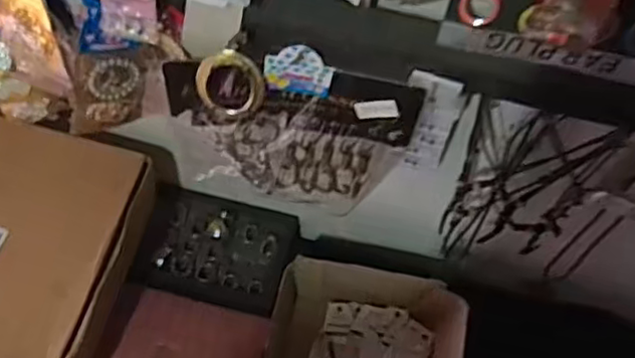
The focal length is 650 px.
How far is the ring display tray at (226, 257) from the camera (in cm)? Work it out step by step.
Opposite edges: (148, 223), (290, 262)
Real span ≈ 16.5 cm
Apparent span = √((290 − 148)² + (262 − 223)²) = 147 px
Depth = focal length × real span ÷ apparent span = 650 × 16.5 ÷ 147 = 73.0 cm
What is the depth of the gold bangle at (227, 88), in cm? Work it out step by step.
Opposite edges: (229, 49), (229, 120)
Real span ≈ 5.2 cm
Apparent span = 120 − 49 = 71 px
Depth = focal length × real span ÷ apparent span = 650 × 5.2 ÷ 71 = 47.6 cm
